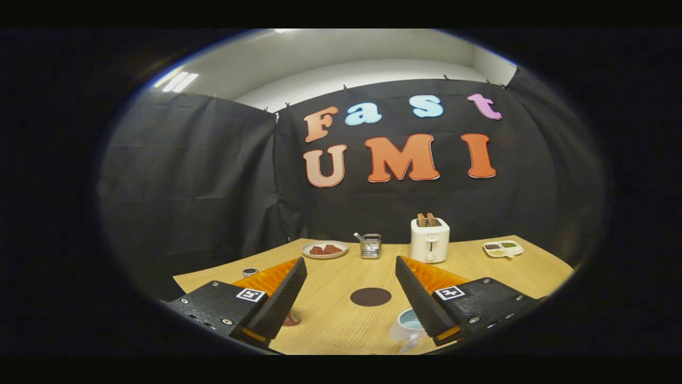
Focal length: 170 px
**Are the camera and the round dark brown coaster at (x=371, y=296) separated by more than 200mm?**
Yes

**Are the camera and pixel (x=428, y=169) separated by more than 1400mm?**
No

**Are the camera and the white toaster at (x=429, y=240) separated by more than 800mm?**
No

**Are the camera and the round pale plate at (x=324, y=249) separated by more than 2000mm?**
No

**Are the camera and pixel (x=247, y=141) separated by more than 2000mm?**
No

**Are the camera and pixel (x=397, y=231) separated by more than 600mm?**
Yes

